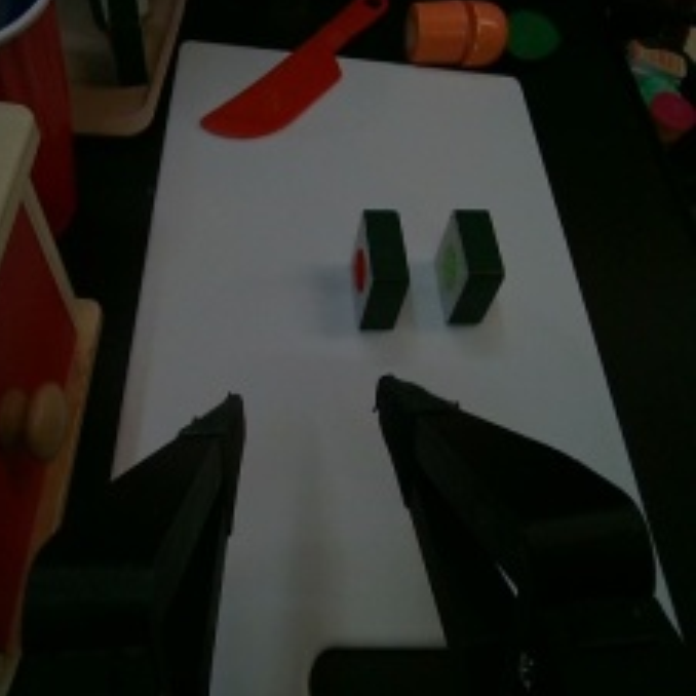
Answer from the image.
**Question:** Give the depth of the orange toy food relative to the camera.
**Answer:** Roughly 347mm.

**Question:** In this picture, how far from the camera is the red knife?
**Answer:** Estimated at 341mm.

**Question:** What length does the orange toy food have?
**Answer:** Probably 74mm.

